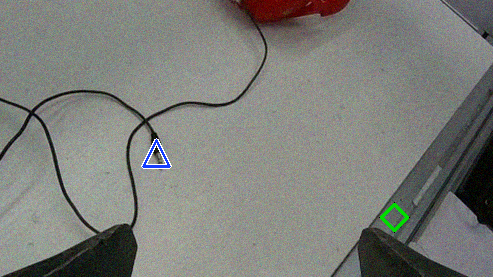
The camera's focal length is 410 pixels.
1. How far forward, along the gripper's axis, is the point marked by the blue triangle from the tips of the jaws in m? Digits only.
0.173
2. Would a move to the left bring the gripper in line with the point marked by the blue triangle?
yes
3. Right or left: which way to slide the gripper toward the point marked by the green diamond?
right
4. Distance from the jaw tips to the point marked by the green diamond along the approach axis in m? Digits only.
0.169
